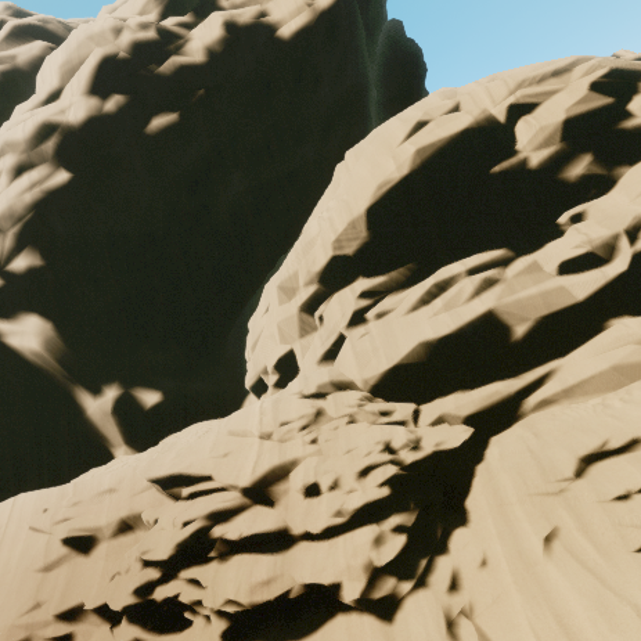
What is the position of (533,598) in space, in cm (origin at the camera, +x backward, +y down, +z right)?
(-768, 506, 388)

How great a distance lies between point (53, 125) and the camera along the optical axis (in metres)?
27.1

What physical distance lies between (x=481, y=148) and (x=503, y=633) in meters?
13.9

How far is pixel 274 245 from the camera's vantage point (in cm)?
3040

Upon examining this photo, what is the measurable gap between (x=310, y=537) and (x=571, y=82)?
16323mm

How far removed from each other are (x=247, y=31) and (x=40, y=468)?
93.0 ft

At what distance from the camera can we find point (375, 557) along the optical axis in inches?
341

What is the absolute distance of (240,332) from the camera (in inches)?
1003

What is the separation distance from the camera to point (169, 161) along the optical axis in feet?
91.0

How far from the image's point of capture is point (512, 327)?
496 inches

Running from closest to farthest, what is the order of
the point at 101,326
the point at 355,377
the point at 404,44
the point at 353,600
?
the point at 353,600 < the point at 355,377 < the point at 101,326 < the point at 404,44

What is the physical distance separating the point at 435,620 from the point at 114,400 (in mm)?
18631

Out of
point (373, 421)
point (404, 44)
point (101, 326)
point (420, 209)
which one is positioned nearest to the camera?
point (373, 421)

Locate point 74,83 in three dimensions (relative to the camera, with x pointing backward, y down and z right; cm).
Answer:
(-2866, -1454, -1515)

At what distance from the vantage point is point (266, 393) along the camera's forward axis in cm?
1860

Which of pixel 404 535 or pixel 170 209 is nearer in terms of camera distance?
pixel 404 535

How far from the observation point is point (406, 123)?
53.5 ft

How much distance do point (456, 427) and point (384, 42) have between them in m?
53.9

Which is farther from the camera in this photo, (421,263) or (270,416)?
(421,263)

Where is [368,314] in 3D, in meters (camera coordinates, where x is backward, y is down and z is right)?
(-14.45, -0.15, 1.60)

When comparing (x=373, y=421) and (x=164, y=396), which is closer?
(x=373, y=421)

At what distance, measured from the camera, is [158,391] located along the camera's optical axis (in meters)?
22.8

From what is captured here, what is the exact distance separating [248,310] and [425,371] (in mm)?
15019
